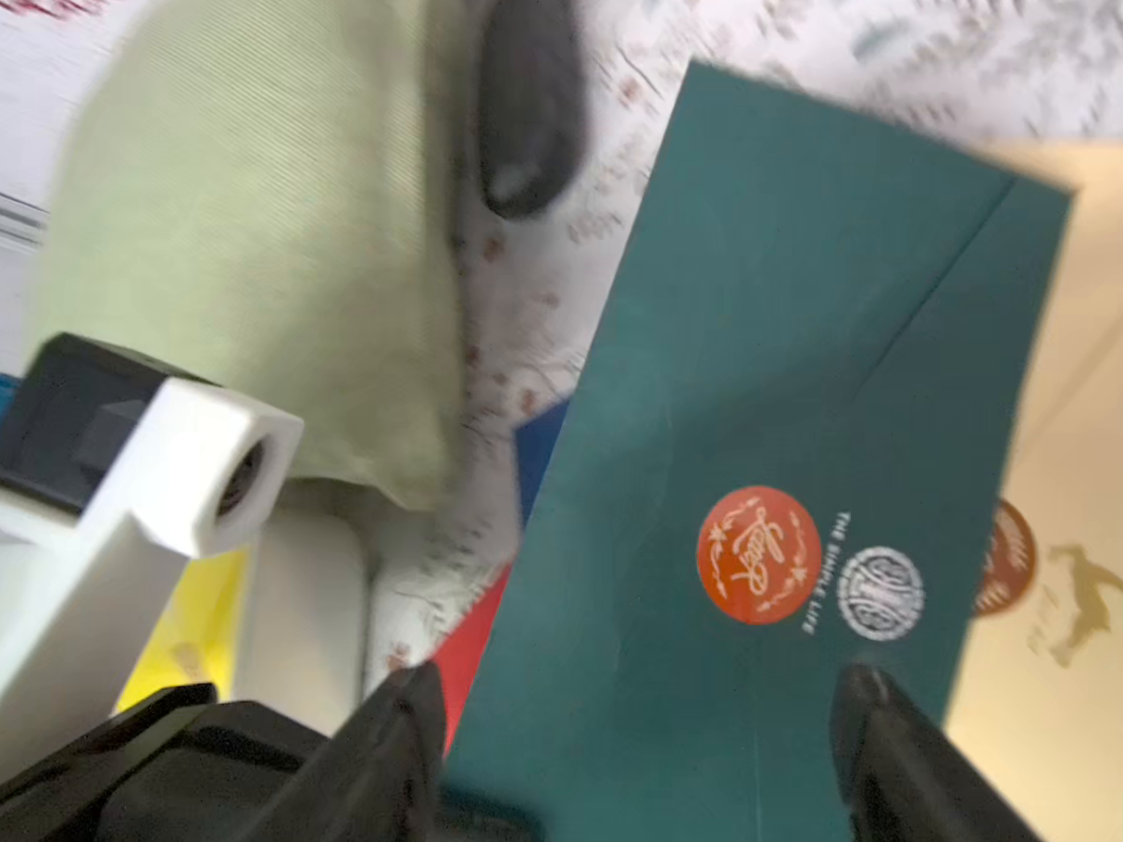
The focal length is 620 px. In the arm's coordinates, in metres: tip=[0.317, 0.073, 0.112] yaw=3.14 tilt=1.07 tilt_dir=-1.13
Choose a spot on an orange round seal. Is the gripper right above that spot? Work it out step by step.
Orange round seal: pixel (757, 541)
Going straight down, the gripper lands at: (873, 699)
Gap right in the picture ~ -0.001 m
Gap up in the picture ~ 0.030 m
Picture right, in the arm's axes = (cos(yaw), sin(yaw)) = (cos(3.14), sin(3.14)) = (-1.000, 0.002)
Picture up, in the arm's axes = (-sin(yaw), cos(yaw)) = (-0.002, -1.000)
Move = gap right * picture right + gap up * picture up = -0.001 * (-1.000, 0.002) + 0.030 * (-0.002, -1.000) = (0.001, -0.030) m
Goal = tip + move = (0.317, 0.073) + (0.001, -0.030) = (0.318, 0.043) m
Distance to move = sqrt(0.001**2 + (-0.030)**2) = 0.030 m
Lined up (within 0.02 m)? 0.030 >= 0.02, so no
